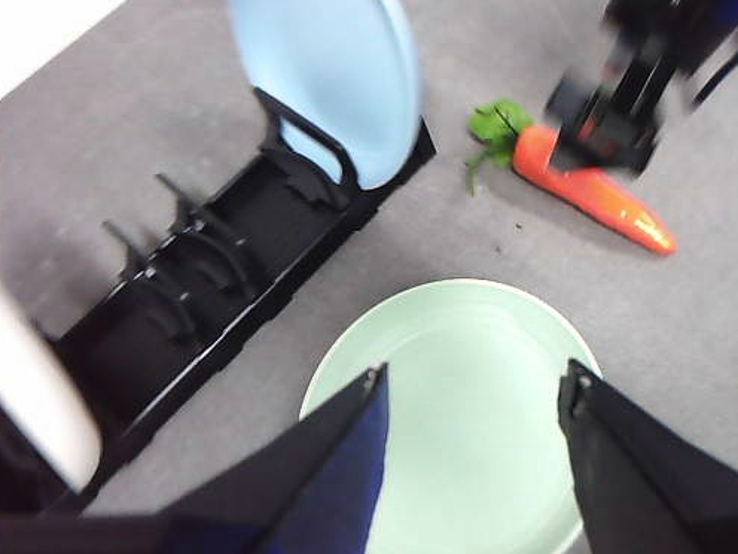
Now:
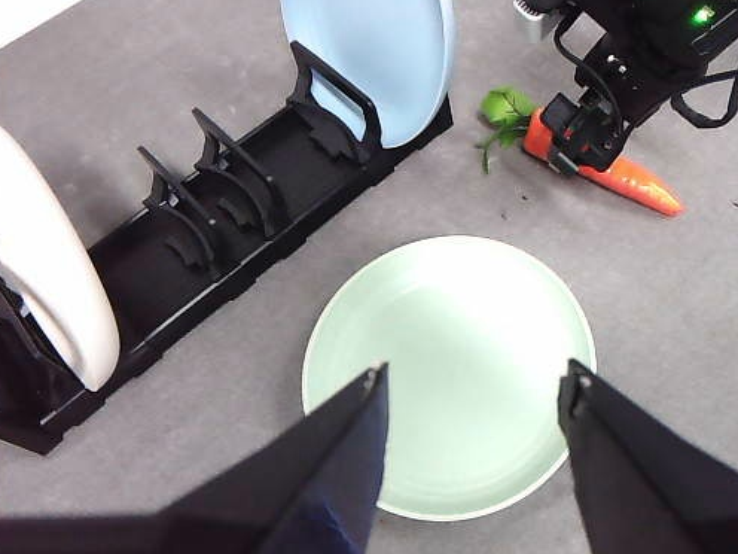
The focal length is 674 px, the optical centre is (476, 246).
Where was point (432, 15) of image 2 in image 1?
[392, 47]
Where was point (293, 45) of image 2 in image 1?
[257, 91]
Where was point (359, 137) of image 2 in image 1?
[336, 181]
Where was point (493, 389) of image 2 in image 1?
[501, 446]
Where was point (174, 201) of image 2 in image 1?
[151, 272]
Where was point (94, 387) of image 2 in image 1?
[78, 490]
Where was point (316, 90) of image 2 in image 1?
[287, 134]
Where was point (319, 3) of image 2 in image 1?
[278, 43]
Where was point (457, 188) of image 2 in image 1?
[446, 223]
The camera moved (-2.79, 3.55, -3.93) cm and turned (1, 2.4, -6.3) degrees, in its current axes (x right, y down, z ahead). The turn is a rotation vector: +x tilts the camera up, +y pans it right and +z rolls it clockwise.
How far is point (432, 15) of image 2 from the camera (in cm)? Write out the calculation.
Match in image 1: (392, 47)
Lens distortion: small
Corrected for the turn = (392, 47) rotated by (-1, -2.4, 6.3) degrees = (385, 49)
Disparity in x = 385 − 432 = -47 px
Pixels from centre = 385 − 476 = -91 px
Depth = (focal length × move right − pixels from centre × move ahead) / disparity = (674 × (-2.79) − (-91) × (-3.93)) / (-47) = (-1880.46 − 357.63) / (-47) = -2238.09 / (-47) = 47.6 cm
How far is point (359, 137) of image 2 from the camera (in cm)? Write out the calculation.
Match in image 1: (336, 181)
Lens distortion: small
Corrected for the turn = (336, 181) rotated by (-1, -2.4, 6.3) degrees = (314, 176)
Disparity in x = 314 − 359 = -45 px
Pixels from centre = 314 − 476 = -162 px
Depth = (focal length × move right − pixels from centre × move ahead) / disparity = (674 × (-2.79) − (-162) × (-3.93)) / (-45) = (-1880.46 − 636.66) / (-45) = -2517.12 / (-45) = 55.9 cm
